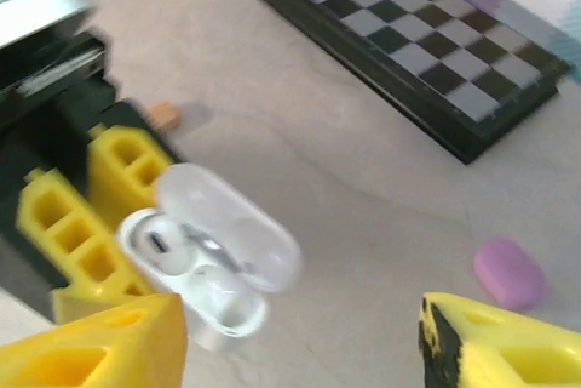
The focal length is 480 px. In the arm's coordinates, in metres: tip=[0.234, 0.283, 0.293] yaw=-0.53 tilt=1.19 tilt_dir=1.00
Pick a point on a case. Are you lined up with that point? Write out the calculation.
Case: at (210, 264)
Spot straight below the gripper: below the picture
Offset right in the picture ≈ -0.025 m
Offset up in the picture ≈ 0.043 m
Picture right, in the arm's axes = (cos(yaw), sin(yaw)) = (cos(-0.53), sin(-0.53)) = (0.863, -0.506)
Picture up, in the arm's axes = (-sin(yaw), cos(yaw)) = (0.506, 0.863)
Move = offset right * picture right + offset up * picture up = -0.025 * (0.863, -0.506) + 0.043 * (0.506, 0.863) = (0.000, 0.050) m
Goal = tip + move = (0.234, 0.283) + (0.000, 0.050) = (0.234, 0.333) m
Length of the move = sqrt(0.000^2 + 0.050^2) = 0.050 m
Lined up (within 0.02 m)? 0.050 >= 0.02, so no
